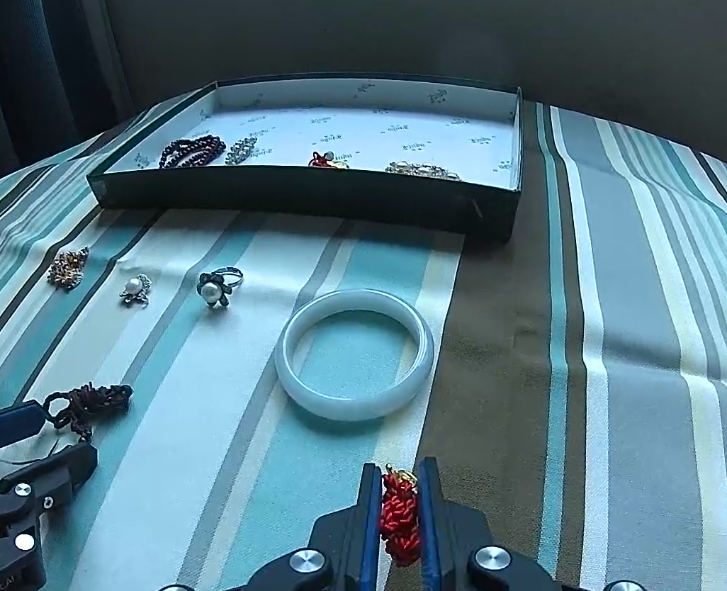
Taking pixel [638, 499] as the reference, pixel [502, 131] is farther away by 23.6 cm.
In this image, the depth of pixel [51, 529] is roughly 13.9 cm.
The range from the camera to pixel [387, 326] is 20.8 cm.
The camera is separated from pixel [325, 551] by 7.6 cm.
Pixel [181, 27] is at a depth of 75.7 cm.
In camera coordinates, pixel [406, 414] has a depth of 17.2 cm.
